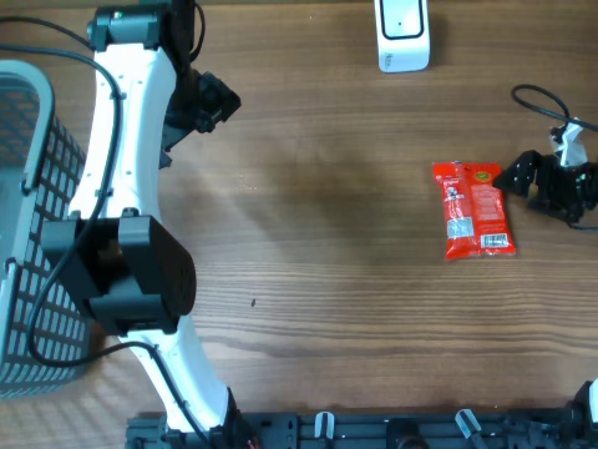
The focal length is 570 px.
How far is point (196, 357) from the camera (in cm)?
61.8
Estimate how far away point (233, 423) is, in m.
0.699
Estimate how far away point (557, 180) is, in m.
0.824
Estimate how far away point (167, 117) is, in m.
0.687
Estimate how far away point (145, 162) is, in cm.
50.3
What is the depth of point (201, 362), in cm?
63.5
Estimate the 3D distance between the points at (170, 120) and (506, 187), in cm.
48.0
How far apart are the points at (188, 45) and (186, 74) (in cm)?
3.4
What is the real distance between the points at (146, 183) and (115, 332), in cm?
14.7
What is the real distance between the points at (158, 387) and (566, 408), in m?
0.495
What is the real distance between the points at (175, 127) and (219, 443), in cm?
39.0
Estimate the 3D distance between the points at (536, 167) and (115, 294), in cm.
58.2
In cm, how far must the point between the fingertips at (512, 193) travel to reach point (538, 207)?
5.2
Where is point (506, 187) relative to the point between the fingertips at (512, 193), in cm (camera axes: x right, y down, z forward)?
-2.4, -0.6, -6.2
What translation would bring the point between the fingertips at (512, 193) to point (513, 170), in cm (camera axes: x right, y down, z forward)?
-1.3, -3.2, -6.1
